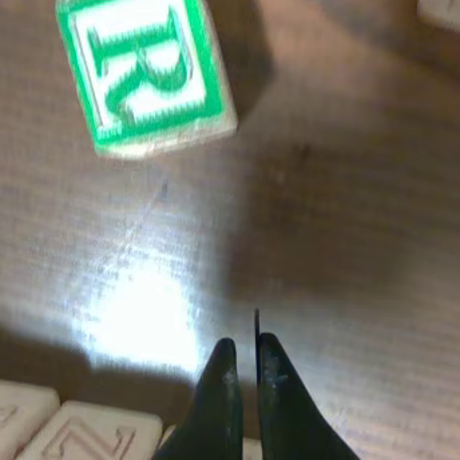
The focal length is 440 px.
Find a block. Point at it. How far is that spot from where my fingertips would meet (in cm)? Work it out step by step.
Where the fingertips would meet: at (235, 376), depth ~ 9.5 cm
Block: at (135, 24), depth ~ 8.2 cm
Forward = object depth - fingertip depth = 8.2 - 9.5 = -1.3 cm
Right of the fingertips ~ -1.9 cm
Down from the fingertips ~ -7.2 cm
Distance = sqrt(forward**2 + right**2 + down**2) = sqrt((-1.3)**2 + (-1.9)**2 + (-7.2)**2) = 7.6 cm
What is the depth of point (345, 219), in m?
0.114
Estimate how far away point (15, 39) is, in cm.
11.5
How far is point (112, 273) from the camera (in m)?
0.120
